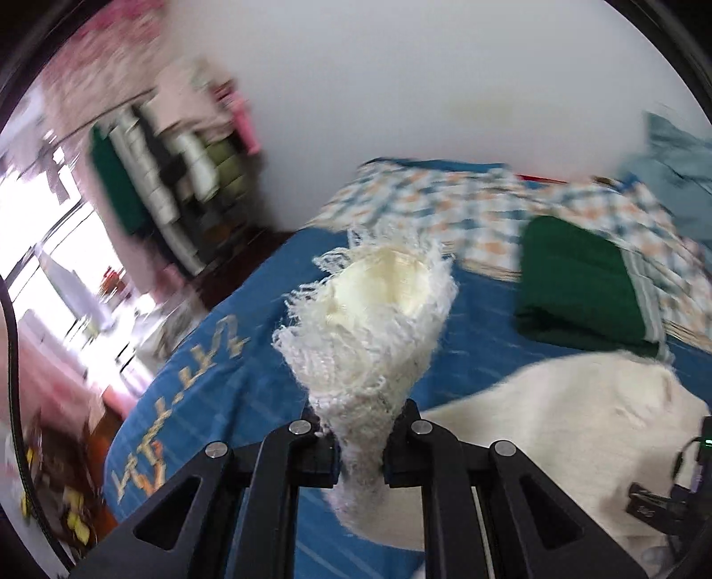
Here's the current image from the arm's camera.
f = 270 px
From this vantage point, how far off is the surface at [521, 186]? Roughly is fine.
Roughly 70 cm.

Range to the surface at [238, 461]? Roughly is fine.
Roughly 7 cm.

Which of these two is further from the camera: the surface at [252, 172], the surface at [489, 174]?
The surface at [252, 172].

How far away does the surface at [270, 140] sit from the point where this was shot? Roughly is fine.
Roughly 124 cm.

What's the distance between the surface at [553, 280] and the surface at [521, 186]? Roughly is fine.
Roughly 51 cm.

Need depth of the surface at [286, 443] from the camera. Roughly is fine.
Roughly 7 cm.

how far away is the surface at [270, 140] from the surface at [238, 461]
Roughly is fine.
Roughly 155 cm.

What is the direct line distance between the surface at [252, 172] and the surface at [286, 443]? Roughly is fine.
Roughly 174 cm.

